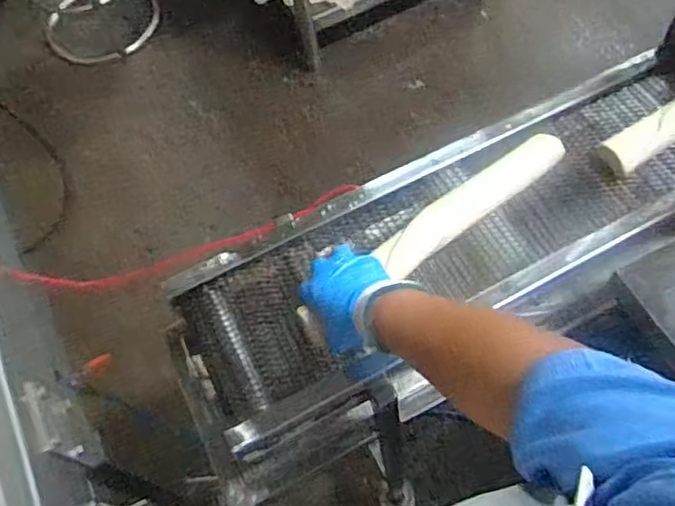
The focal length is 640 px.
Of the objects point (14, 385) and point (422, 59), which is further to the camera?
point (422, 59)

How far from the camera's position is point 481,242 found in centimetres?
74.8

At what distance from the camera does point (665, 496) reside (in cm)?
23.7

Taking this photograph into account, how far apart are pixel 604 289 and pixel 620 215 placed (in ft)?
0.30

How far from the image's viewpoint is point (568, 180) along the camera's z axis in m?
0.75

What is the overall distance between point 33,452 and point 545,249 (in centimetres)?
60.1

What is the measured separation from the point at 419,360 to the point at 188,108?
1.74m

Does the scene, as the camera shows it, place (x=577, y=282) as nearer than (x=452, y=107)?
Yes

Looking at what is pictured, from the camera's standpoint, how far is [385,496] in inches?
50.63

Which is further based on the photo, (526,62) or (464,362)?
(526,62)

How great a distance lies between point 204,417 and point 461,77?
1427 millimetres

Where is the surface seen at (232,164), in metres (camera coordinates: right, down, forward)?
(-0.313, -0.266, 1.941)

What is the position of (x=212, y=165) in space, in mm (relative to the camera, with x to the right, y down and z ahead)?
(-372, -263, 1937)

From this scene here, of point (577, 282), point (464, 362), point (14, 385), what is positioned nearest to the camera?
point (464, 362)

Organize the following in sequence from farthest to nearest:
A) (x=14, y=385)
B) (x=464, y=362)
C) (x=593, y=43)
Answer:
1. (x=593, y=43)
2. (x=14, y=385)
3. (x=464, y=362)

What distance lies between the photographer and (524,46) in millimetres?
1965

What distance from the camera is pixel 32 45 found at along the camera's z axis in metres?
2.15

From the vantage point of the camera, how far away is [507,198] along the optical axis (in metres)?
0.75

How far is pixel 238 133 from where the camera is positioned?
1.95m

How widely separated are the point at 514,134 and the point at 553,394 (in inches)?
19.94

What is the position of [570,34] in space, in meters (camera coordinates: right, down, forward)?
(0.714, -0.671, 1.924)

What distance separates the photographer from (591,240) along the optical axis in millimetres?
709

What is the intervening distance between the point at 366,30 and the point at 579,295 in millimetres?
1357
